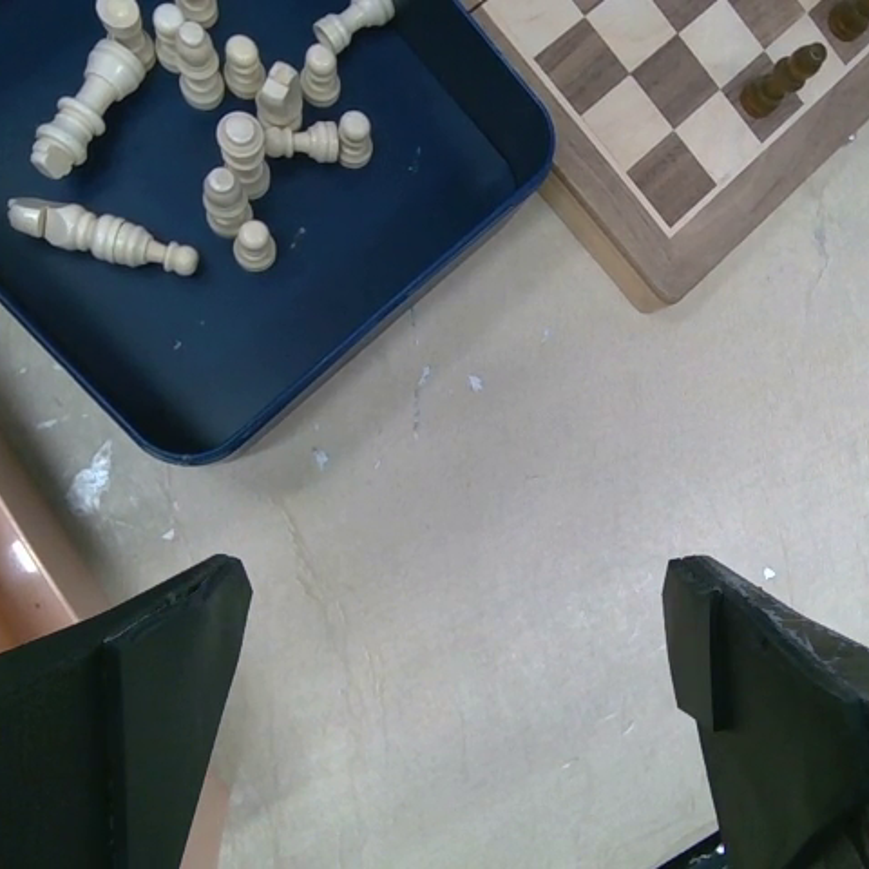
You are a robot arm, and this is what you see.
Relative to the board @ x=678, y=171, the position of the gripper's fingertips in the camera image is lower.
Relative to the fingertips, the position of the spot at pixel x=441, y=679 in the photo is lower.
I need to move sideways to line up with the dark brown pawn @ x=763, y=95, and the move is 11.8 cm to the right.
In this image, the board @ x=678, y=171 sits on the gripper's right.
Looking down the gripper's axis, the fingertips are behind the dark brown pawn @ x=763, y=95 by 25.1 cm.
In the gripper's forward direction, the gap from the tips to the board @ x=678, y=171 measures 22.7 cm.
